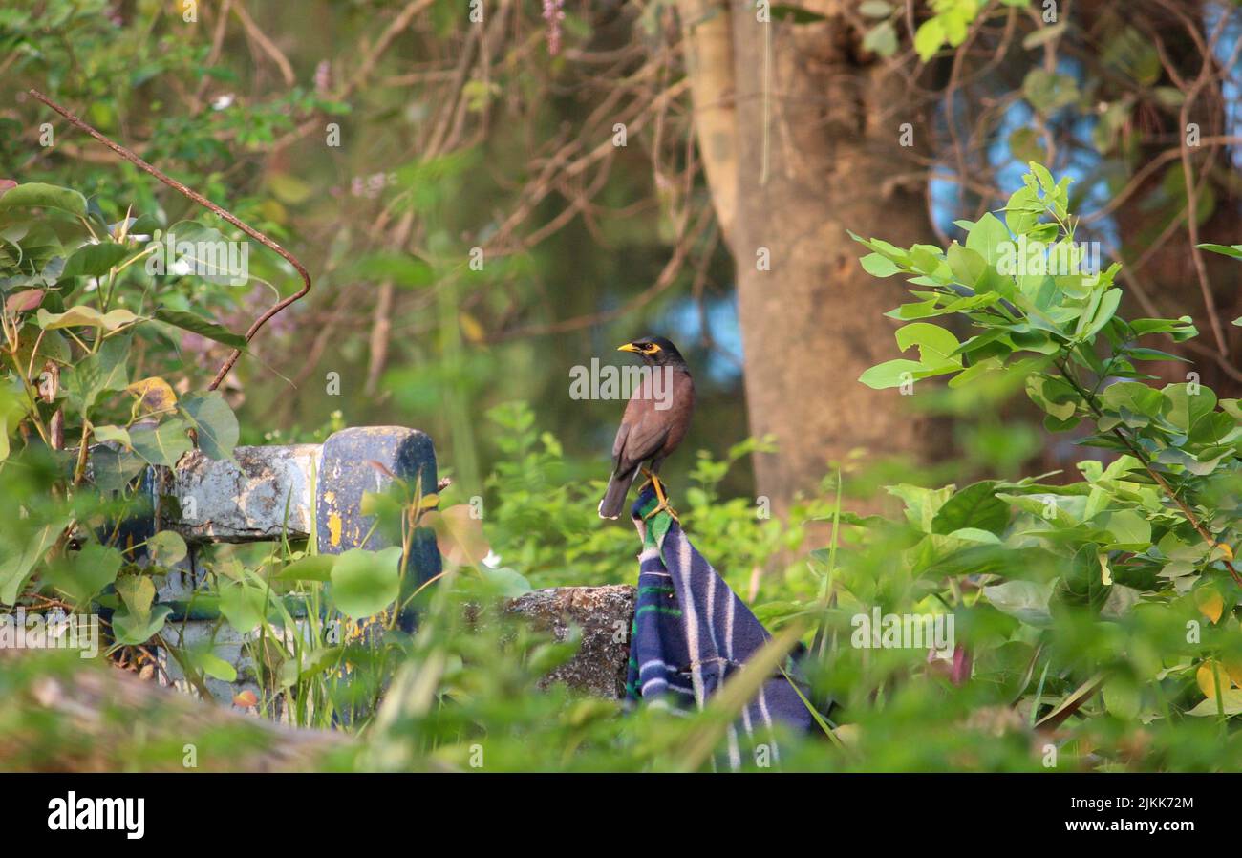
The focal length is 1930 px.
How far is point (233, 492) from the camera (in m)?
2.36
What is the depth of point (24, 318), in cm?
221.2
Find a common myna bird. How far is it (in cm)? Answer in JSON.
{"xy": [650, 423], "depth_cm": 235.6}
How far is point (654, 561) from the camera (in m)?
2.27
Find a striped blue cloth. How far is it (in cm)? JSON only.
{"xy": [698, 639], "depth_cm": 223.4}
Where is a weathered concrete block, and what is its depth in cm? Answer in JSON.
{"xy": [374, 473], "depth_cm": 225.7}
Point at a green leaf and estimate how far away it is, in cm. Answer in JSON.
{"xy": [85, 318], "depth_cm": 212.4}
